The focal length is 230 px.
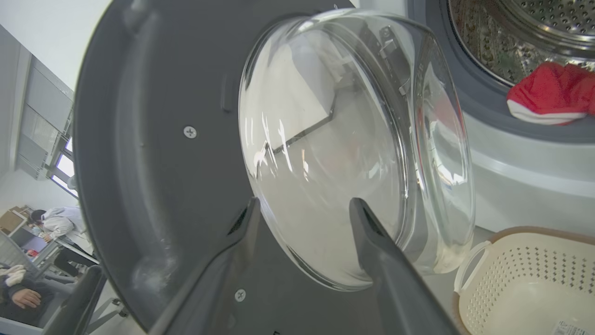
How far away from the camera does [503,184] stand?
38.3cm

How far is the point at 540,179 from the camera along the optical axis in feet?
1.090

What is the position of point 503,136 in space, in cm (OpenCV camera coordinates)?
(32.0, -4.7, 34.1)

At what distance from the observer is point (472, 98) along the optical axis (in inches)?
13.26

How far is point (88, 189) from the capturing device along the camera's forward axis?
10.8cm

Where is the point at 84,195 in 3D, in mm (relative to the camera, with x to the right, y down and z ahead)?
(-101, 14, 106)

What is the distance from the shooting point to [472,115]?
1.170 ft

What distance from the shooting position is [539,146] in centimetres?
30.9

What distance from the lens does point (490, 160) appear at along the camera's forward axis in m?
0.383

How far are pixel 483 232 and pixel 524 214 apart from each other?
16.3cm

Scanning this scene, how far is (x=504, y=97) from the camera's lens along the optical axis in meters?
0.336

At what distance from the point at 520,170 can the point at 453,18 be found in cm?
26.1

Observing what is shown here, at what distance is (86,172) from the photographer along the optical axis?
0.359ft

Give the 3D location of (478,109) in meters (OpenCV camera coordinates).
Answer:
(0.282, -0.087, 0.343)

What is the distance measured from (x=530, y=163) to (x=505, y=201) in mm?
103
